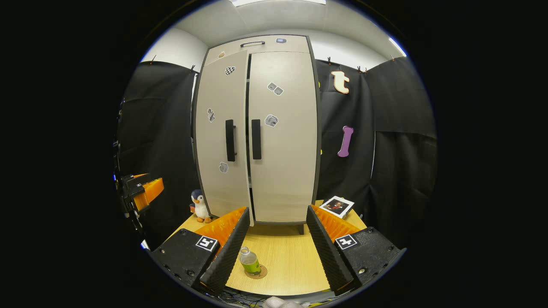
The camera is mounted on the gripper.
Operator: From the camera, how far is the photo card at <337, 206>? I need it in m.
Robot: 0.627 metres
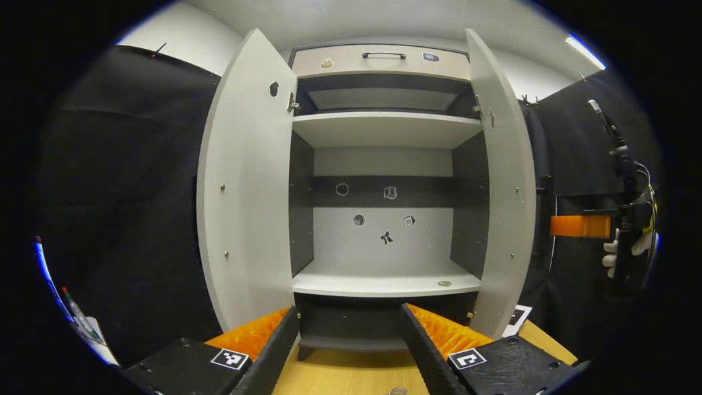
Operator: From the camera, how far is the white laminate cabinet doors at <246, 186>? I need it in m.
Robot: 0.294 metres
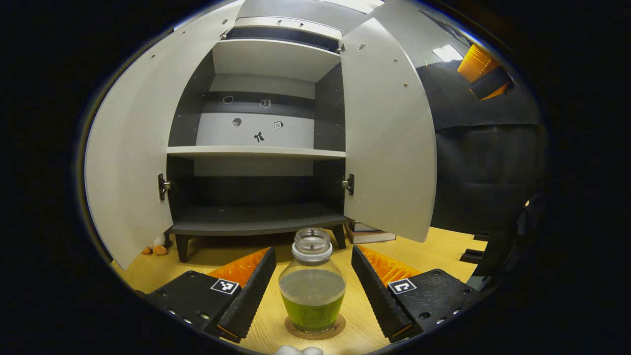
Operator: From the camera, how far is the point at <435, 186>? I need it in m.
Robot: 0.210 metres
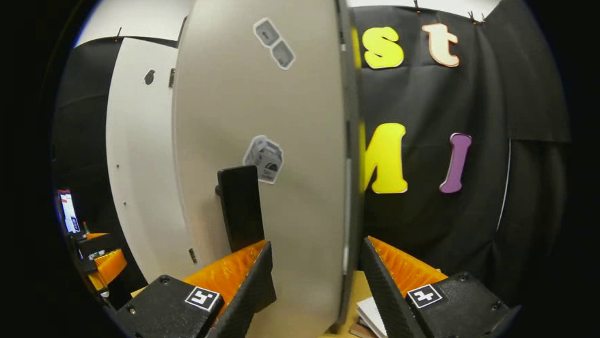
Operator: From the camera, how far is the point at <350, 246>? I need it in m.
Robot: 0.352 metres
